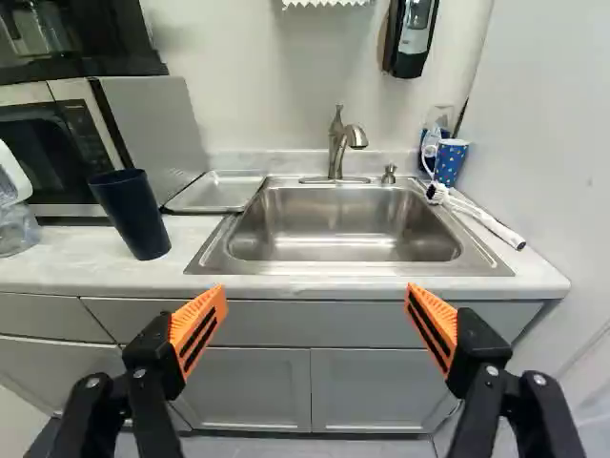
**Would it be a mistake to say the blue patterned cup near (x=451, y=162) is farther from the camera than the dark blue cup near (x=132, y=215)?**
no

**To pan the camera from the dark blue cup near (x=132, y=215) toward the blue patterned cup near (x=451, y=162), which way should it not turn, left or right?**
left

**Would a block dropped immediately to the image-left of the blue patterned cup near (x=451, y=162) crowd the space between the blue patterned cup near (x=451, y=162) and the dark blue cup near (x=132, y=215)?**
yes

